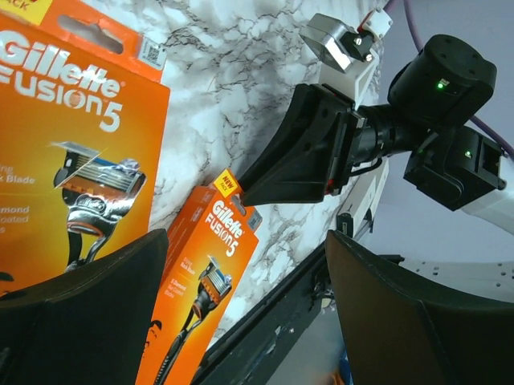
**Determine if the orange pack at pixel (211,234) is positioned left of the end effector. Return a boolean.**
true

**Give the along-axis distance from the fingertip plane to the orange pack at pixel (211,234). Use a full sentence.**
Along the gripper's pointing direction, the orange pack at pixel (211,234) lies ahead of the fingertips by 6.9 centimetres.

